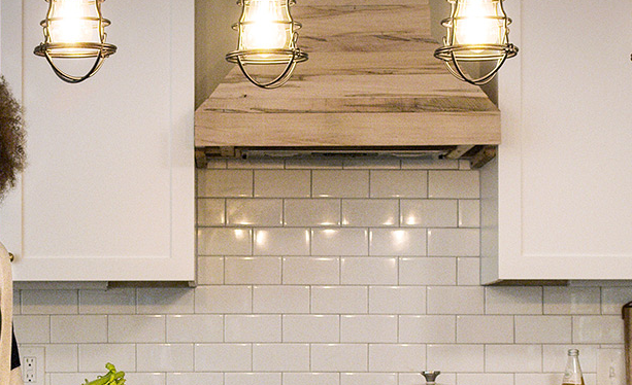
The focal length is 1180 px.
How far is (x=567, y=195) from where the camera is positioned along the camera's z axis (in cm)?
362

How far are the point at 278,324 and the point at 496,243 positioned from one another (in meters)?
0.80

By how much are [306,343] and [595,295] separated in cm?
98

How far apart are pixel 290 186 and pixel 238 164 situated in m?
0.19

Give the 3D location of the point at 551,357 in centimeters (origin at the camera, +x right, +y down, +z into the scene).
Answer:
(79, 55, 395)

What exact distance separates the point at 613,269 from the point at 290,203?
3.55ft

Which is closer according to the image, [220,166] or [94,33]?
[94,33]

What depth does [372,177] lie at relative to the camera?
3.99 metres

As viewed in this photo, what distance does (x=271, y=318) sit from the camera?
3.95m

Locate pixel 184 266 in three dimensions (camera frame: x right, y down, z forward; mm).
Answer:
(-403, 225, 3603)

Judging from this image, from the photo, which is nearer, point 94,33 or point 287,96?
point 94,33

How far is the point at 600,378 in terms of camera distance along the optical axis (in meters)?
3.95

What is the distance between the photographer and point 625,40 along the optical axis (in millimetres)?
3636

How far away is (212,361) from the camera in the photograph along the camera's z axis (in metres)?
3.93

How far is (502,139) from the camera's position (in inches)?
143

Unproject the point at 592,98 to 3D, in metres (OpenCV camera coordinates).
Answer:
(0.86, -0.29, 3.63)

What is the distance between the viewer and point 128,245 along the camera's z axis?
11.8 ft

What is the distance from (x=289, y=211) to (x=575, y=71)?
3.46 ft

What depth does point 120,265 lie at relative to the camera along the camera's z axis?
3594 millimetres

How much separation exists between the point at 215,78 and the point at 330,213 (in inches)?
23.5
